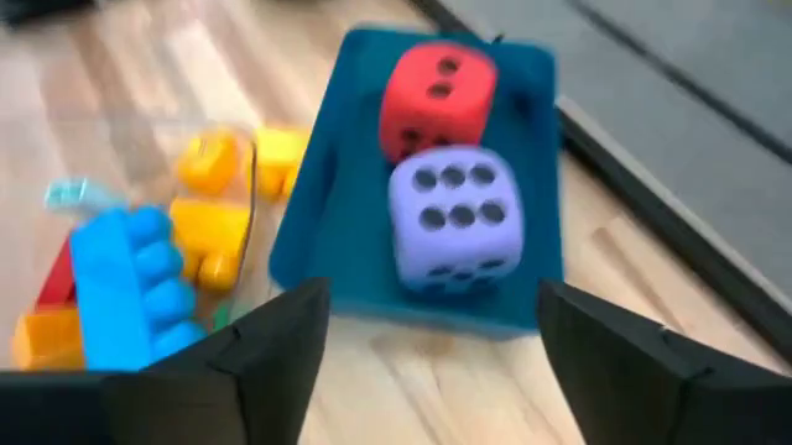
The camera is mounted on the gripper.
Query: Left or right: which direction should I push the yellow brick at (210, 223) to widen its gap from the photo's centre line?
Result: Left.
Query: To stop the yellow brick at (210, 223) from being pushed sideways into the red die at (443, 78), which side of the yellow brick at (210, 223) should a stopper go on, left or right, as the camera sees it?
Result: Right.
